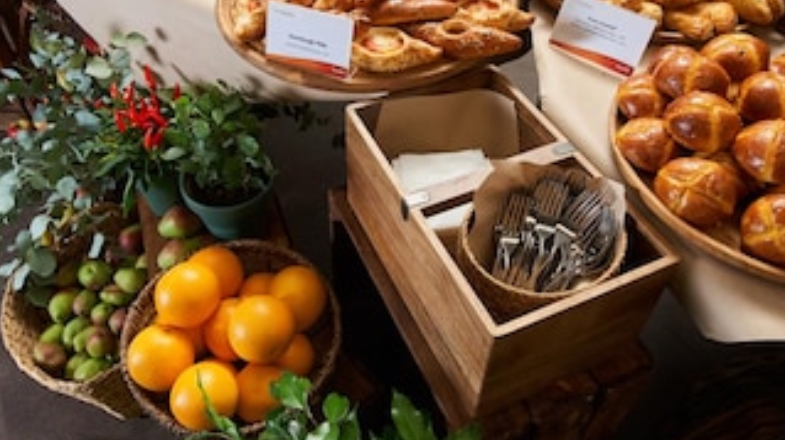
The distance from the camera to the wooden tray near [719, 234] is 71cm.
The real-world width of the basket of orange near [227, 335] is close to 27cm.
The wooden crate near [436, 274] has a width of 23cm.
Comparing how far the round woven basket near [252, 264] and the round wooden platter near [355, 77] are from the camera, the nearer is the round wooden platter.
The true width of the round woven basket near [252, 264] is 25cm.
At full length, the round wooden platter near [355, 77] measures close to 33cm.
